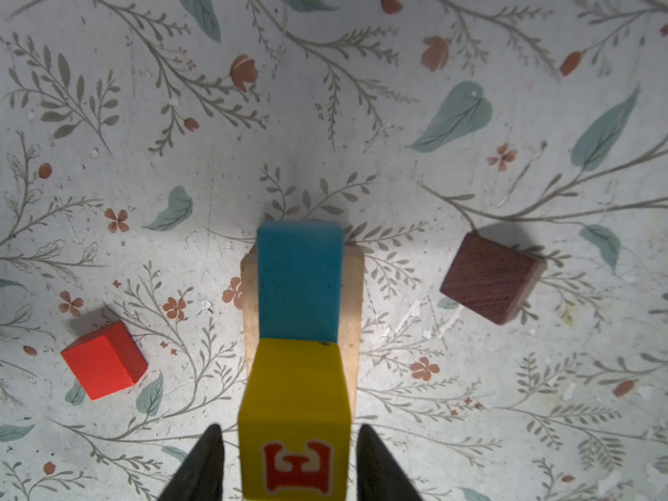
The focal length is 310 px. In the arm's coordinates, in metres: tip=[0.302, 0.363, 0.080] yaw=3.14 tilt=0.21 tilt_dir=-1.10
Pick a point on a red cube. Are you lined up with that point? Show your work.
Red cube: pixel (104, 357)
Going straight down, the gripper lands at: (286, 443)
Offset right in the picture ≈ -0.099 m
Offset up in the picture ≈ -0.011 m (as if seen from straight overhead; perspective puts the point's pixel above the landing spot)
Picture right, in the arm's axes = (cos(yaw), sin(yaw)) = (cos(3.14), sin(3.14)) = (-1.000, 0.002)
Picture up, in the arm's axes = (-sin(yaw), cos(yaw)) = (-0.002, -1.000)
Move = offset right × picture right + offset up × picture up = -0.099 × (-1.000, 0.002) + (-0.011) × (-0.002, -1.000) = (0.099, 0.011) m
Target = tip + move = (0.302, 0.363) + (0.099, 0.011) = (0.401, 0.374) m
Distance to move = √(0.099² + 0.011²) = 0.100 m
Lined up (within 0.02 m)? 0.100 ≥ 0.02, so no
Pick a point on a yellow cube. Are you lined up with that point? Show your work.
Yellow cube: pixel (295, 418)
Going straight down, the gripper lands at: (286, 443)
Offset right in the picture ≈ 0.003 m
Offset up in the picture ≈ 0.019 m
Picture right, in the arm's axes = (cos(yaw), sin(yaw)) = (cos(3.14), sin(3.14)) = (-1.000, 0.002)
Picture up, in the arm's axes = (-sin(yaw), cos(yaw)) = (-0.002, -1.000)
Move = offset right × picture right + offset up × picture up = 0.003 × (-1.000, 0.002) + 0.019 × (-0.002, -1.000) = (-0.003, -0.019) m
Target = tip + move = (0.302, 0.363) + (-0.003, -0.019) = (0.299, 0.344) m
Distance to move = √((-0.003)² + (-0.019)²) = 0.019 m
Lined up (within 0.02 m)? 0.019 < 0.02, so yes
